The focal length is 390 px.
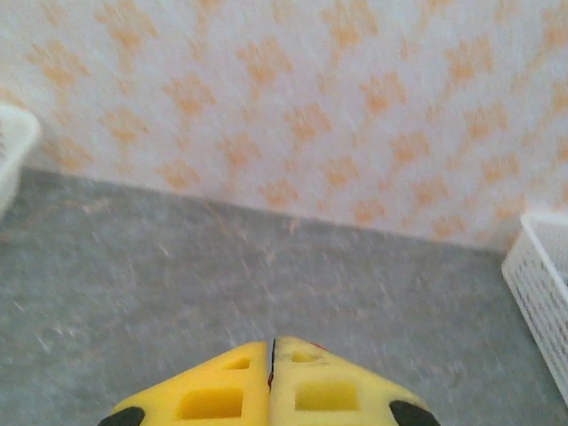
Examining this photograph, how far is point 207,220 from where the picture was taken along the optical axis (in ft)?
1.75

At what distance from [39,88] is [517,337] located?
27.78 inches

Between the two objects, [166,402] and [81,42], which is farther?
[81,42]

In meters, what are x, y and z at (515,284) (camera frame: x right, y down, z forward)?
(0.359, 0.112, 0.606)

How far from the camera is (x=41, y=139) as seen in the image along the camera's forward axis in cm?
47.3

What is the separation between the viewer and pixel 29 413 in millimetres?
332

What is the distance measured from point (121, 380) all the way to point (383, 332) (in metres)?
0.32

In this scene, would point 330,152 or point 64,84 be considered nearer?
point 64,84

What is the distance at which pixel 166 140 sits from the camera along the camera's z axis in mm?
484

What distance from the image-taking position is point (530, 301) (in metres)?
0.57

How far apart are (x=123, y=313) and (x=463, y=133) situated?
462mm

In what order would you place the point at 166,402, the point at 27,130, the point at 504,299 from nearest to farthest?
the point at 166,402 < the point at 27,130 < the point at 504,299

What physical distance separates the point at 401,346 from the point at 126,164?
1.407 feet

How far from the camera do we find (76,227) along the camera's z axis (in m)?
0.47

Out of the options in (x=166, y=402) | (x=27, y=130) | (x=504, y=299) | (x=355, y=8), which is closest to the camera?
(x=166, y=402)

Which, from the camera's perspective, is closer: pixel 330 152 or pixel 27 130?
pixel 27 130

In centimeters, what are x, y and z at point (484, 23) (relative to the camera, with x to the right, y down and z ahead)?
(20.4, -19.3, 39.7)

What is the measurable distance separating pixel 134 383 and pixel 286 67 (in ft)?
1.19

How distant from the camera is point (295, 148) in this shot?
1.650 feet

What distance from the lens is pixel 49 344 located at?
0.37m

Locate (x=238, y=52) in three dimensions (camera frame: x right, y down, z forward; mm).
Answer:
(-48, -170, 408)

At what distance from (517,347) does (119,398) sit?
1.717ft

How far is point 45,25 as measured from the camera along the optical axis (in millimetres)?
377
